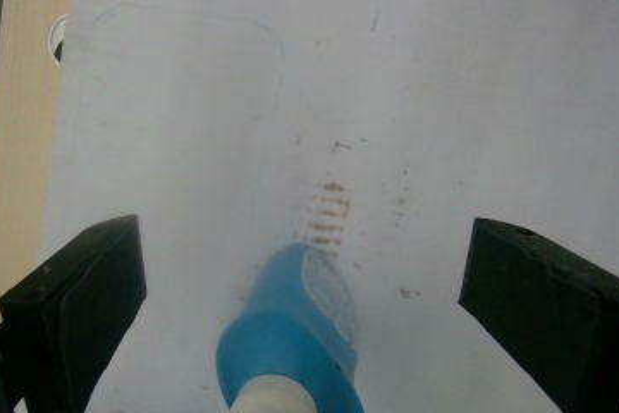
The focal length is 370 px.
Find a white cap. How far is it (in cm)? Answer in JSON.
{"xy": [270, 394], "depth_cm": 13.0}
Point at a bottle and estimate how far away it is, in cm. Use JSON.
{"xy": [286, 350], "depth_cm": 15.0}
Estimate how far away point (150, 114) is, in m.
0.327
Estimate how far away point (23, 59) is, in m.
0.354
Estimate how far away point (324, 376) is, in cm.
14.9
